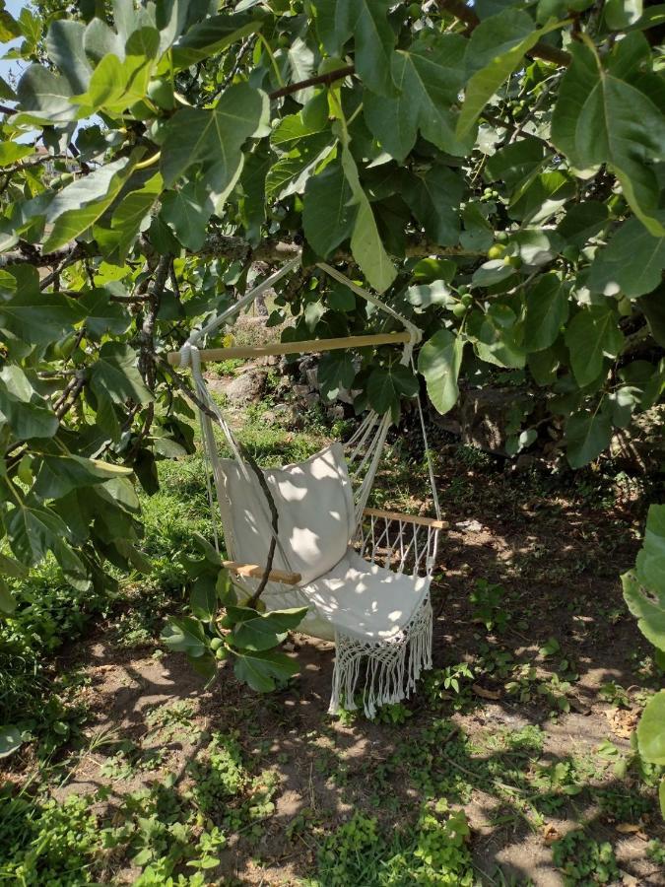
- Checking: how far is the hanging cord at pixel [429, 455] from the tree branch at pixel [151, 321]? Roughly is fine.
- Roughly 1.4 metres
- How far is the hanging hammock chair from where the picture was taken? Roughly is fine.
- Roughly 3.7 metres
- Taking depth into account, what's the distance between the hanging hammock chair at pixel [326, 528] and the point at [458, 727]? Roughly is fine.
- Roughly 0.9 metres
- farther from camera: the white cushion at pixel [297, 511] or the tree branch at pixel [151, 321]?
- The white cushion
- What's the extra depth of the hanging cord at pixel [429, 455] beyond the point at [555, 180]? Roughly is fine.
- Roughly 1.8 metres
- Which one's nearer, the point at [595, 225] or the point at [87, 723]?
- The point at [595, 225]
